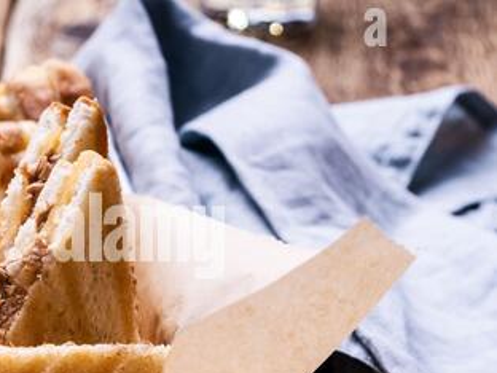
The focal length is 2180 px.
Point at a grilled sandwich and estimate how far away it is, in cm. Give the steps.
Position in the image: (42, 243)
Edges: (32, 345), (80, 99)
Span in pixels = √((80 − 32)² + (345 − 99)²) = 251 px
True span ≈ 8.8 cm
Depth = focal length × true span / span in pixels = 2180 × 8.8 / 251 = 76.4 cm
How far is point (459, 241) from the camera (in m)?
1.002
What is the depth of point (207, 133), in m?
1.076
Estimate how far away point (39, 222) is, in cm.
76.6
